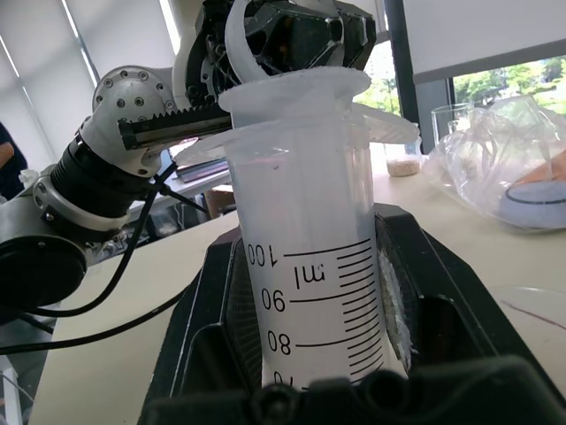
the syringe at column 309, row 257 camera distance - 75mm
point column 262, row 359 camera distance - 81mm
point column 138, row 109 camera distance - 209mm
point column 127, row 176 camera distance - 236mm
